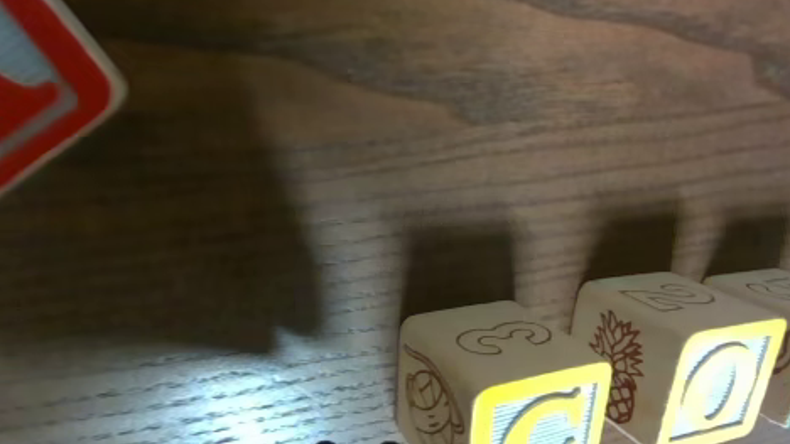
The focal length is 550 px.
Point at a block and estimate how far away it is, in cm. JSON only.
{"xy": [503, 385], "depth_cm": 9.2}
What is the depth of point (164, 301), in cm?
9.8
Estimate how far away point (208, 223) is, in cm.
9.6
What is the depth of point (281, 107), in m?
0.09
